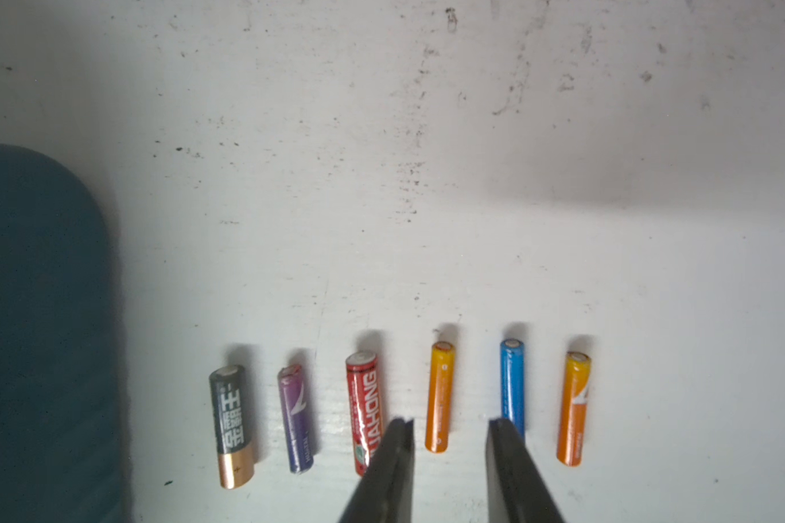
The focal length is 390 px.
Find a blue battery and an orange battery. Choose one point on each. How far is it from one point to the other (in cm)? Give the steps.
Blue battery: pixel (510, 347), depth ≈ 15.8 cm
Orange battery: pixel (579, 364), depth ≈ 15.6 cm
Gap in the image plane ≈ 2.8 cm
Depth gap = 15.8 - 15.6 = 0.2 cm
Straight-line distance = √(gap in the image plane² + depth gap²) = √(2.8² + 0.2²) = 2.8 cm
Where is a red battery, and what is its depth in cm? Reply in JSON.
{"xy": [365, 400], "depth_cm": 15.9}
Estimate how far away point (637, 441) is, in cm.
16.5
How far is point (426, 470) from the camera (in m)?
0.173
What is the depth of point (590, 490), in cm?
16.9
